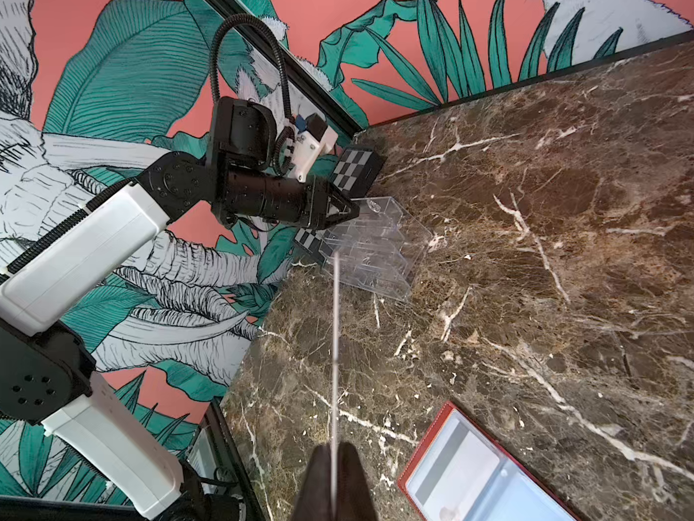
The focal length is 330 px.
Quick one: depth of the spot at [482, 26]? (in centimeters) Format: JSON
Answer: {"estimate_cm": 49.5}
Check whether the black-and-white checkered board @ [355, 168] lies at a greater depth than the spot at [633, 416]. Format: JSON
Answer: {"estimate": true}
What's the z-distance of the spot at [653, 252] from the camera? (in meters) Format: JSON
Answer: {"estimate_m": 0.303}
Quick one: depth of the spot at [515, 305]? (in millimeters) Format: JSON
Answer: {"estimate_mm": 367}
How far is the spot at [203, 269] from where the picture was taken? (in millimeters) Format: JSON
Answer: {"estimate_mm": 737}
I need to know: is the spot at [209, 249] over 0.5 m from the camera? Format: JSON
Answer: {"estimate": true}
